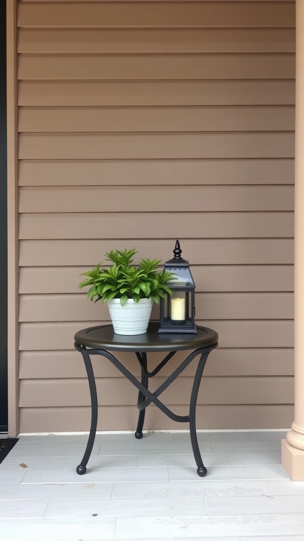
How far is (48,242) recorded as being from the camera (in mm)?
2883

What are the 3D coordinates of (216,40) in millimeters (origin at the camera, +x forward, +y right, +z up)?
(2859, 361, 1282)

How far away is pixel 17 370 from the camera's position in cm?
288

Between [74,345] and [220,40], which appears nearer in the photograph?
[74,345]

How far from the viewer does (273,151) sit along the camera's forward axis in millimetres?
2895

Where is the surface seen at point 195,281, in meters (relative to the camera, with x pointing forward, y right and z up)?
(2.89, 0.25, -0.06)

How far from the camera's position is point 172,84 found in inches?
113

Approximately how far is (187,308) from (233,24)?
5.30 feet

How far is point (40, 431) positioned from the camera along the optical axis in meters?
2.89

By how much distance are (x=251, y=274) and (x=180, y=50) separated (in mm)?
1318

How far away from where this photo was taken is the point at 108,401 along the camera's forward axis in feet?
9.49

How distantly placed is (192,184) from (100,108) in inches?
26.5

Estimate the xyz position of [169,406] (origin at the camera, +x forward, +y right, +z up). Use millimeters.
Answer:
(2900, 97, -771)

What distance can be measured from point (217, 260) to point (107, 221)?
65 centimetres

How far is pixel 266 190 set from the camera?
2.90 meters

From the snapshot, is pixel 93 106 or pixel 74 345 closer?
pixel 74 345

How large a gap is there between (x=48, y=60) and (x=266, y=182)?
4.59ft

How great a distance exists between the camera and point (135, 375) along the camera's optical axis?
9.50 ft

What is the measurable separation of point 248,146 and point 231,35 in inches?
24.6

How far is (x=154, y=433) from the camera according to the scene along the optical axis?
2883 millimetres

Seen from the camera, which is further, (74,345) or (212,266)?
(212,266)
